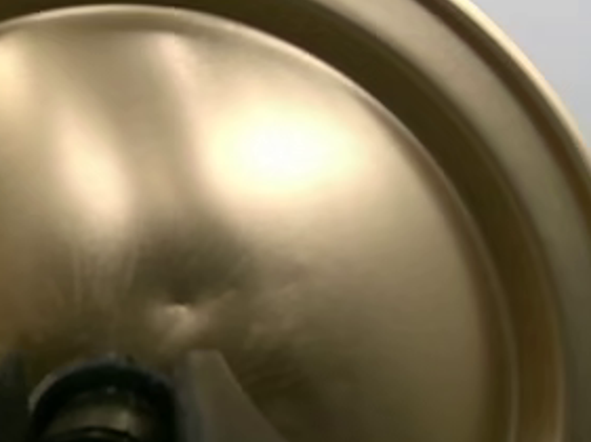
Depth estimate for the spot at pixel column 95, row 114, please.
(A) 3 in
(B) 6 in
B

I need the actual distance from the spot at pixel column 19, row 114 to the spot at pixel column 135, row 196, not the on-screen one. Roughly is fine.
1 in.

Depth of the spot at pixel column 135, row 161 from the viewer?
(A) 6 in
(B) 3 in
A

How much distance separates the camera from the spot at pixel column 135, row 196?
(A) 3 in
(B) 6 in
B

